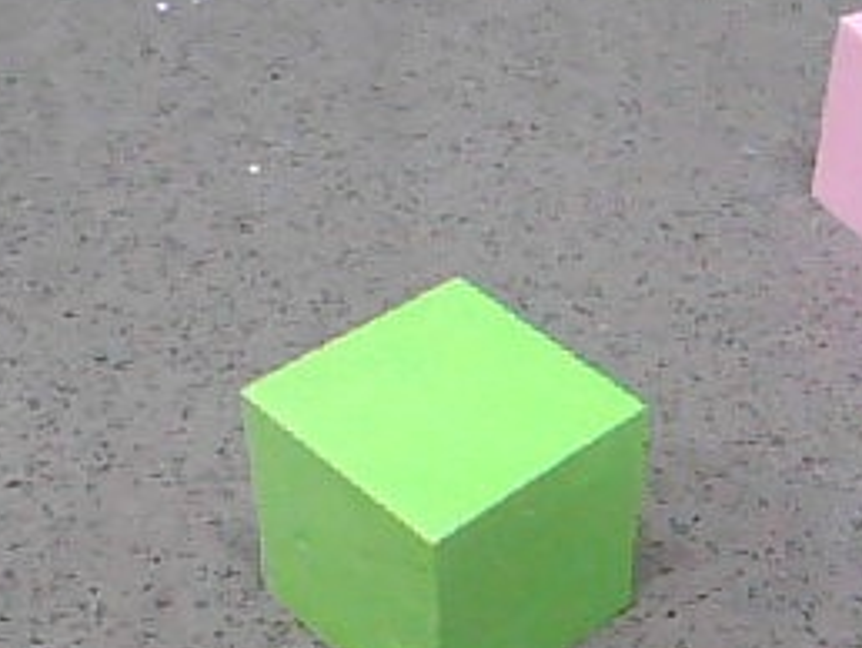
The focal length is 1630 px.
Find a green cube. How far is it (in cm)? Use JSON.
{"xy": [446, 459], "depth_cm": 32.8}
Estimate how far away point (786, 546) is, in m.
0.404
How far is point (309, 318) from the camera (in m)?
0.455
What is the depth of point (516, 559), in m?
0.337
